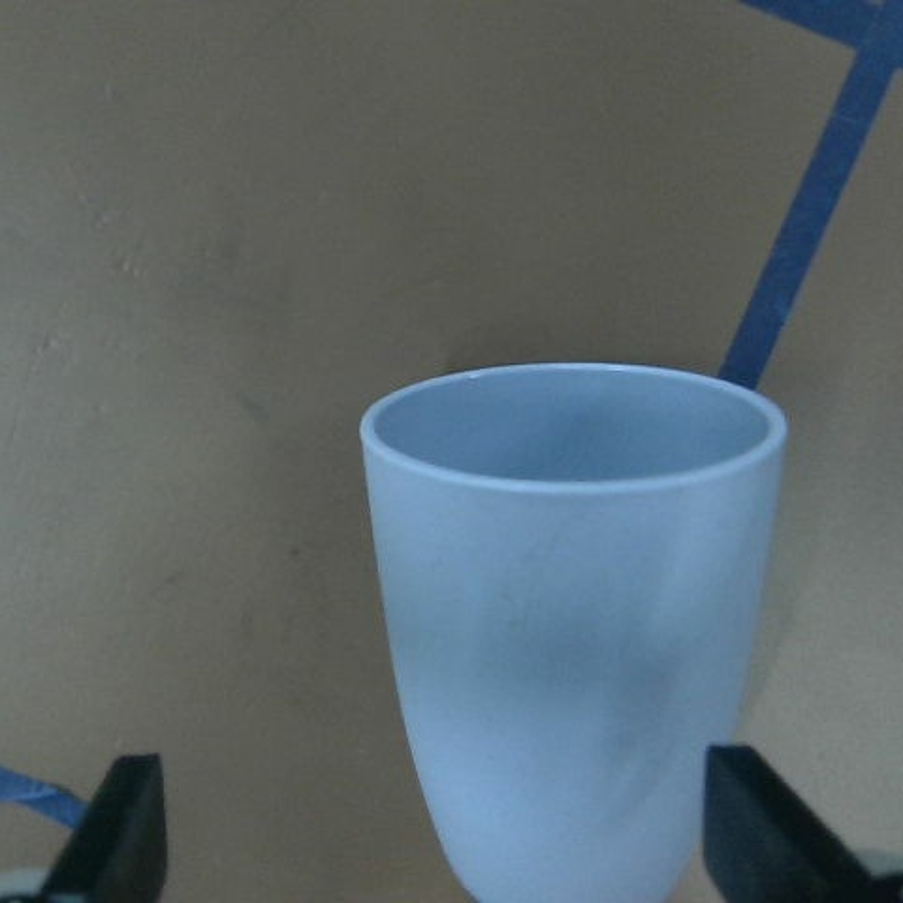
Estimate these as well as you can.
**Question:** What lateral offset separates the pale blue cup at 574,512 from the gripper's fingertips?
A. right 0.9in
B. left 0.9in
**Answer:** A. right 0.9in

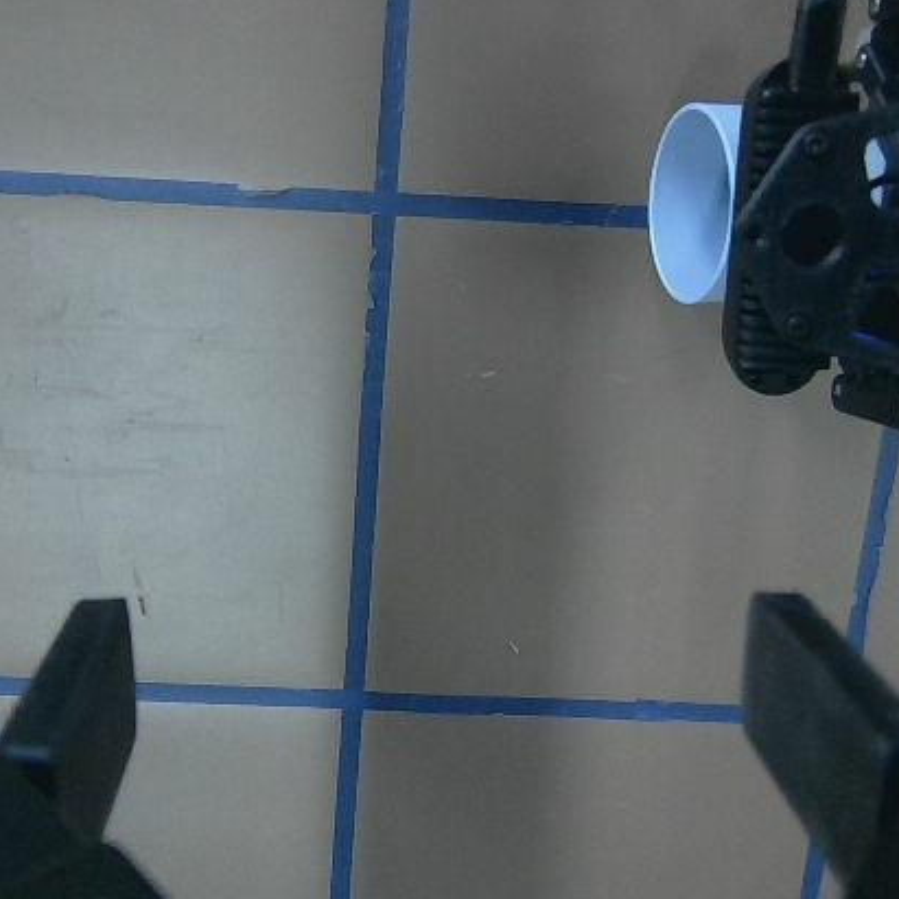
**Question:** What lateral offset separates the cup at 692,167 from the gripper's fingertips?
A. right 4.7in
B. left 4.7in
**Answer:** A. right 4.7in

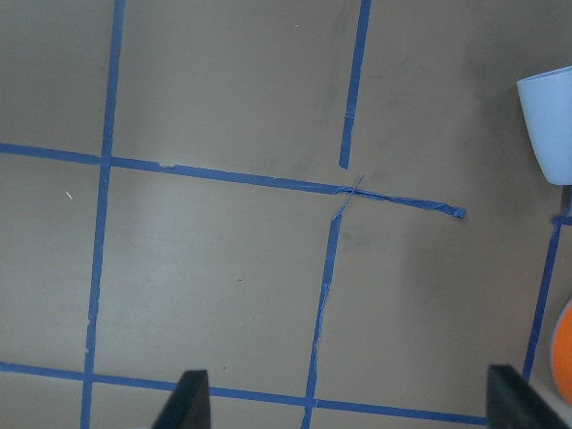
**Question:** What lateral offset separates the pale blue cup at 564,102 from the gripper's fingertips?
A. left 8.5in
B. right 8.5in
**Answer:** B. right 8.5in

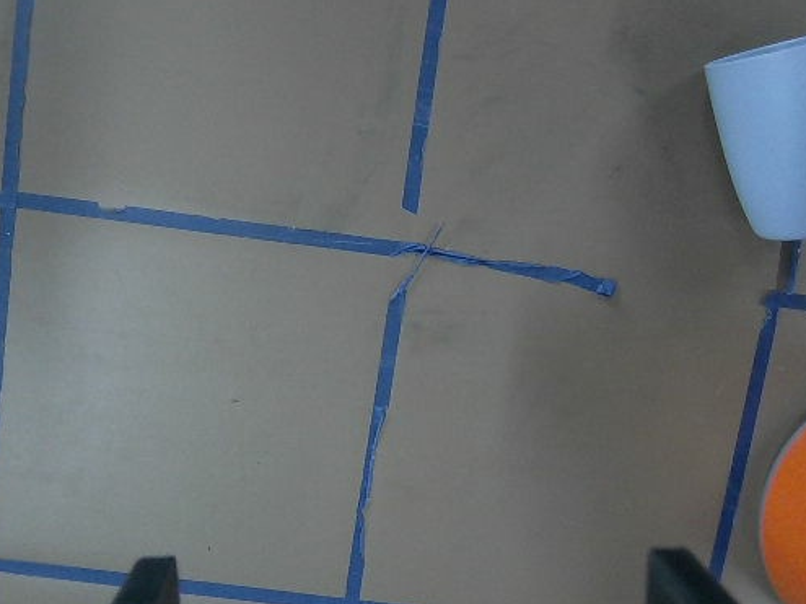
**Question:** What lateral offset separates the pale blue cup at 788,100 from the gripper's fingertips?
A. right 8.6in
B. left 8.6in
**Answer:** A. right 8.6in

